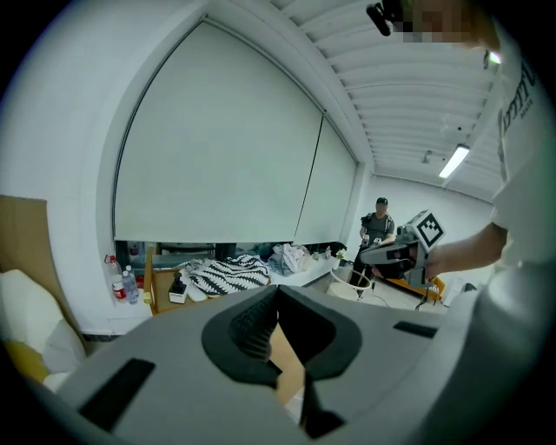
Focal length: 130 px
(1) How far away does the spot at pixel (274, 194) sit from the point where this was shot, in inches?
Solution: Looks like 50.7in.
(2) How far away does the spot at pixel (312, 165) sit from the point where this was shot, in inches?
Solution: Looks like 62.5in.
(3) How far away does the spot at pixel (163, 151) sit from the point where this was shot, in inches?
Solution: Looks like 23.6in.
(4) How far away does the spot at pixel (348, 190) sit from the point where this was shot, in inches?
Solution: Looks like 106.2in.
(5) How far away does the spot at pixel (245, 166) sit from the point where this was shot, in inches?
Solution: Looks like 39.7in.
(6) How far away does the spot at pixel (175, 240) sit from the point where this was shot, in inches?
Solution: Looks like 30.9in.
